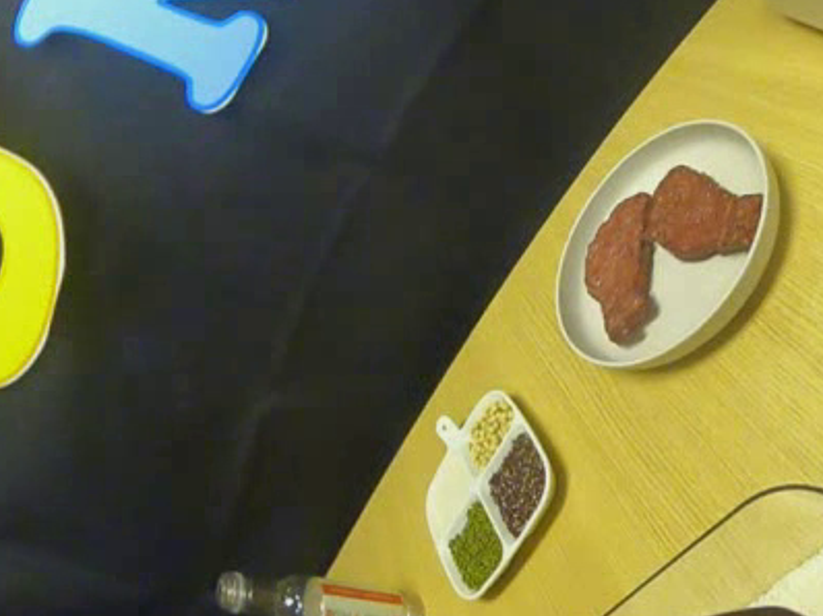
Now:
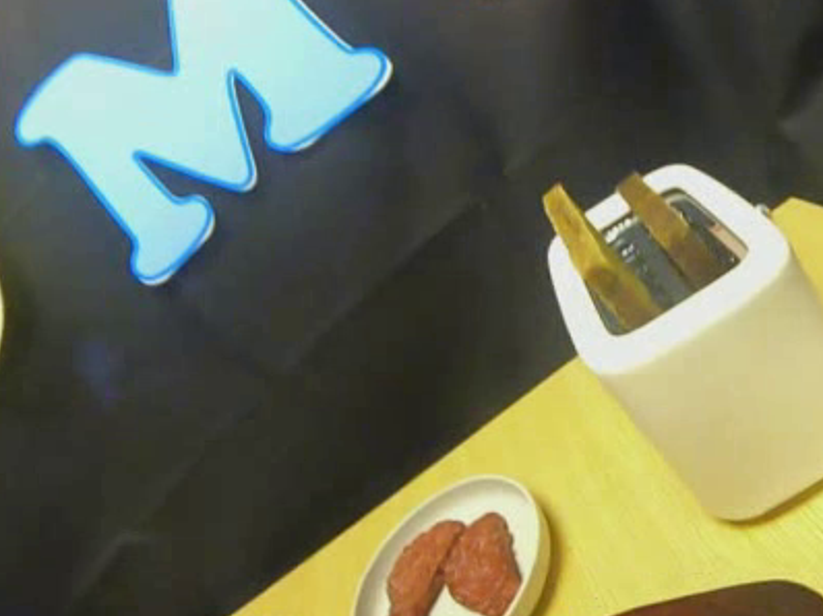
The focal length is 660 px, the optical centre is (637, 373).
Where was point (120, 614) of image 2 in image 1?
[286, 494]
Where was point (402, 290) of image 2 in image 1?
[482, 43]
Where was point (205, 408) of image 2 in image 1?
[309, 218]
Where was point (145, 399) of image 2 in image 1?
[241, 232]
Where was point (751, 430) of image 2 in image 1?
out of view
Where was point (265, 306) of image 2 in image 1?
[346, 94]
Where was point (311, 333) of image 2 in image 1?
[402, 107]
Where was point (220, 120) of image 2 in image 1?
out of view
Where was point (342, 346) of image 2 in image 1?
[437, 111]
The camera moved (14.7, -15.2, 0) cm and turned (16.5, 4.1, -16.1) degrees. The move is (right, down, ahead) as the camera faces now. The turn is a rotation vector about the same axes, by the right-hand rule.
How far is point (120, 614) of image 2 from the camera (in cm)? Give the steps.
In image 1: (286, 494)
Lens distortion: too large to triangulate
Depth ~ 64.8 cm
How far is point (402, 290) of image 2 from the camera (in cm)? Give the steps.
In image 1: (482, 43)
Lens distortion: too large to triangulate
Depth ~ 72.4 cm
